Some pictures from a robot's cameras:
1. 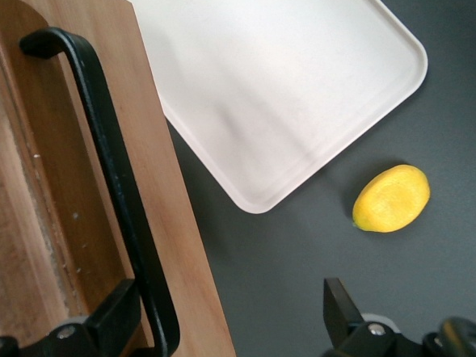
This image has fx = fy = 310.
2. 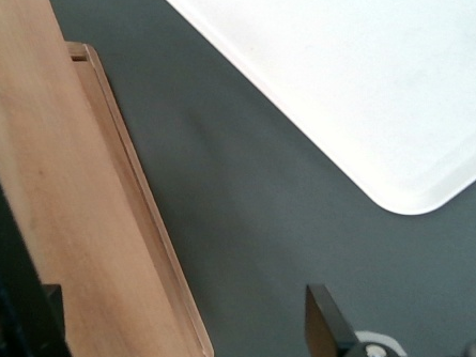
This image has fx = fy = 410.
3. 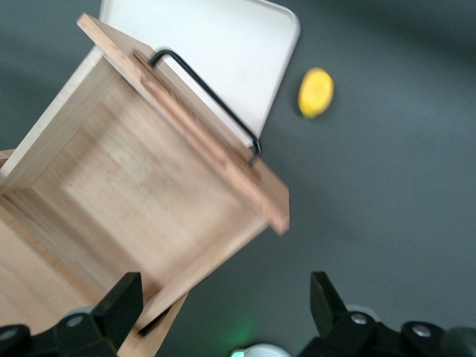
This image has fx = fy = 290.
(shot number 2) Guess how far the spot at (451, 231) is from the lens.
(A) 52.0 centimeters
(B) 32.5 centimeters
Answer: (B)
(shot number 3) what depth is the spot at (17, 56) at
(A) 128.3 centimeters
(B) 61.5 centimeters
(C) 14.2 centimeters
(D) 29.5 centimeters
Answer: (B)
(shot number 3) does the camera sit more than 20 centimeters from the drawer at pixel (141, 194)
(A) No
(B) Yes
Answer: (B)
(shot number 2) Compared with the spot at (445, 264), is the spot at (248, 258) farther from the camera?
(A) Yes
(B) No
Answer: (A)
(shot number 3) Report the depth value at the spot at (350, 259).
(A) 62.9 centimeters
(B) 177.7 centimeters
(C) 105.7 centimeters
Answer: (A)
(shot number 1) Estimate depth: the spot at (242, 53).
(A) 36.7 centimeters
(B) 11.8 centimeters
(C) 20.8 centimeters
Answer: (A)
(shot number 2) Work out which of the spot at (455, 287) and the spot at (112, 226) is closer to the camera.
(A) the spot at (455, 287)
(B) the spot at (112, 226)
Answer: (B)
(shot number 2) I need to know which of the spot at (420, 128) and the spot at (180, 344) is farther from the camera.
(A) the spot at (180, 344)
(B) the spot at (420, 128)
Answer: (B)
